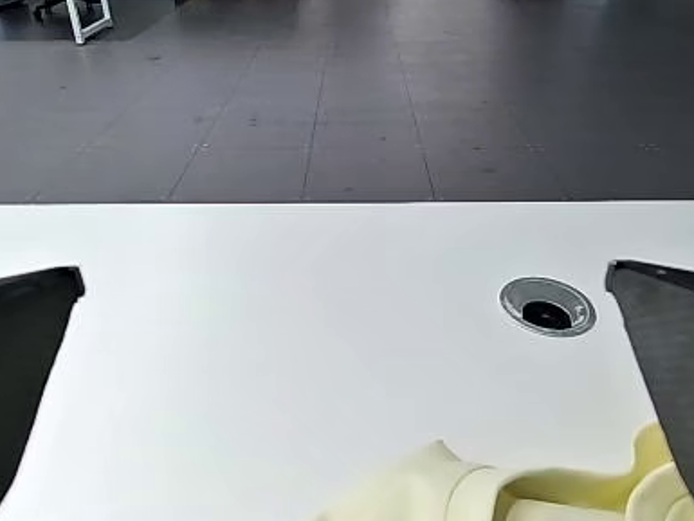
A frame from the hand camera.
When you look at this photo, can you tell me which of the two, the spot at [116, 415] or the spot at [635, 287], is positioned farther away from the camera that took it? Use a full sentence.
Of the spot at [116, 415] and the spot at [635, 287], the more distant from the viewpoint is the spot at [116, 415].
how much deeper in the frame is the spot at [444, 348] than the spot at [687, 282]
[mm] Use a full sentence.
The depth gap between the spot at [687, 282] and the farther spot at [444, 348] is 274 mm.
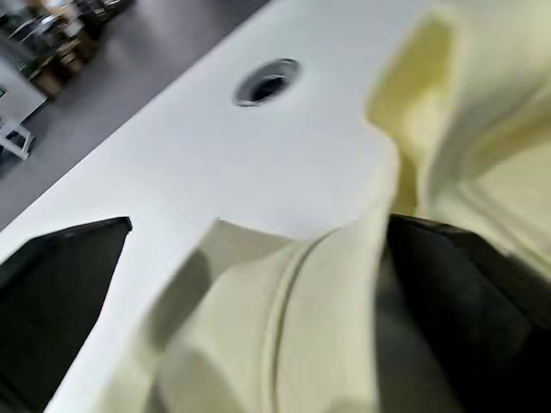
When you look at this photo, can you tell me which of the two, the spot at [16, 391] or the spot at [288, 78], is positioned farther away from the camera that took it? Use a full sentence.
Of the spot at [16, 391] and the spot at [288, 78], the more distant from the viewpoint is the spot at [288, 78].
